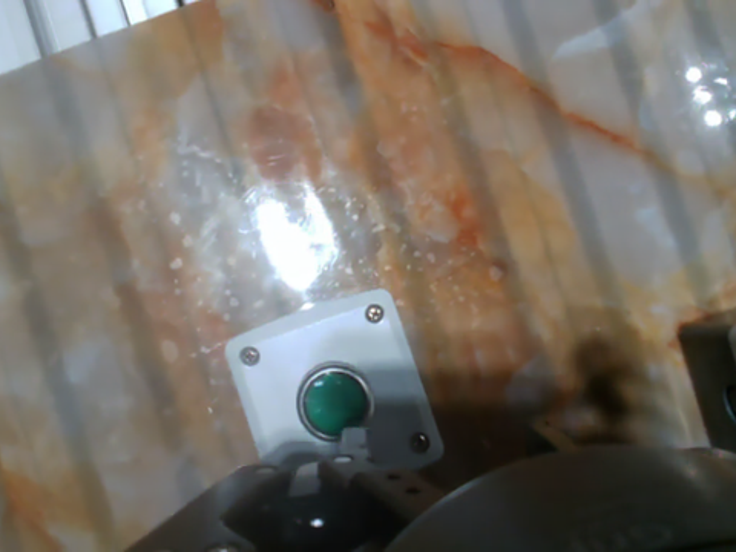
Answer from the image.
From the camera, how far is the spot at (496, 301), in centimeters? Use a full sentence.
From where the picture was taken, the spot at (496, 301) is about 35.2 cm away.
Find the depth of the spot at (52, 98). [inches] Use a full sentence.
In camera coordinates, the spot at (52, 98) has a depth of 13.4 in.
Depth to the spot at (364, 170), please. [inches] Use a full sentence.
Relative to the camera, the spot at (364, 170) sits at a depth of 13.8 in.
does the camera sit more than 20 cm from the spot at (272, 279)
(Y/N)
Y
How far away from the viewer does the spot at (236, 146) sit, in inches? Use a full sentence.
The spot at (236, 146) sits 13.6 in from the camera.
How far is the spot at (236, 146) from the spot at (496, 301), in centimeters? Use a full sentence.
The Euclidean distance from the spot at (236, 146) to the spot at (496, 301) measures 15.2 cm.
